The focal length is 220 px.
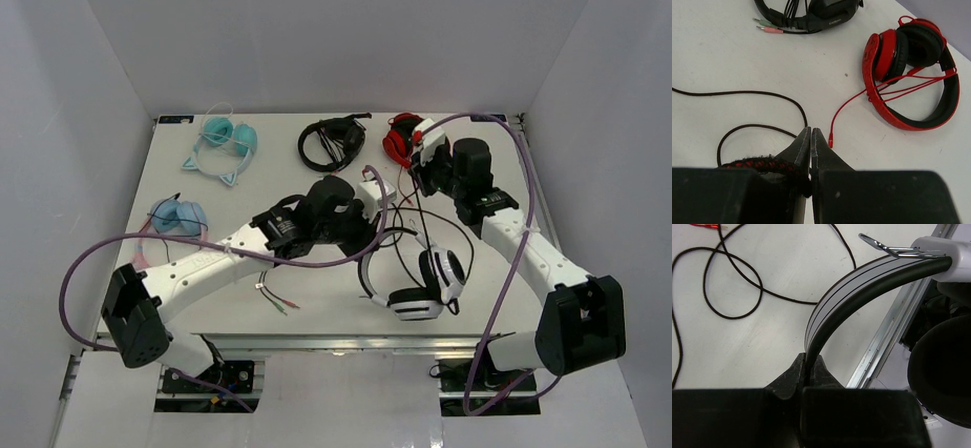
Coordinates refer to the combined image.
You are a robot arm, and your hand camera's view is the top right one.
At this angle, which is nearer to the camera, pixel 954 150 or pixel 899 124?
pixel 899 124

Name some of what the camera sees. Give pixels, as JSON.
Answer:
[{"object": "cable", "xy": [754, 164]}]

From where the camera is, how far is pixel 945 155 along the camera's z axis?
1.250ft

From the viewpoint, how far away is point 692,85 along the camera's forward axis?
334 mm

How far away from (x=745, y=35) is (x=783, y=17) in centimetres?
7.4

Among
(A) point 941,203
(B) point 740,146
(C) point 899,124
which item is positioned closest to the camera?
(A) point 941,203

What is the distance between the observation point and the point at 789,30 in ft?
1.275

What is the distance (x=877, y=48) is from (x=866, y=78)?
5.1 cm

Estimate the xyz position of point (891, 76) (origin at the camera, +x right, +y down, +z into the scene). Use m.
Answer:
(0.108, -0.055, 0.333)

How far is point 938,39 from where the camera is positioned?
0.340 meters

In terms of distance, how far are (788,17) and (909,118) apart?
10.87 inches

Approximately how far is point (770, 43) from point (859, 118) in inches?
8.07

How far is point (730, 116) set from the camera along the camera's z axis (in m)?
0.332

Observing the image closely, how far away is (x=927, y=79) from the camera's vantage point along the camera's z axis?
0.413 meters

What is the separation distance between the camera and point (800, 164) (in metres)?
0.087

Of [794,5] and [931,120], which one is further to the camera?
[794,5]

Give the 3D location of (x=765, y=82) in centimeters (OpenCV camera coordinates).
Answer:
(-9.3, -4.9, 35.7)

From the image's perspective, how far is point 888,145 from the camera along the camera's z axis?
0.366 meters
